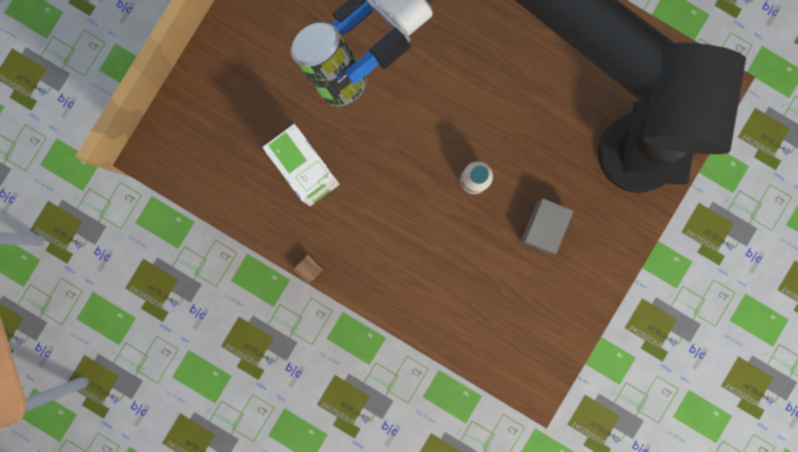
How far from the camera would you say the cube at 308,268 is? Depth: 1.74 m.
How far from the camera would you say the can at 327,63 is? Depth: 1.37 m.
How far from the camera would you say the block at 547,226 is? Depth: 1.71 m.
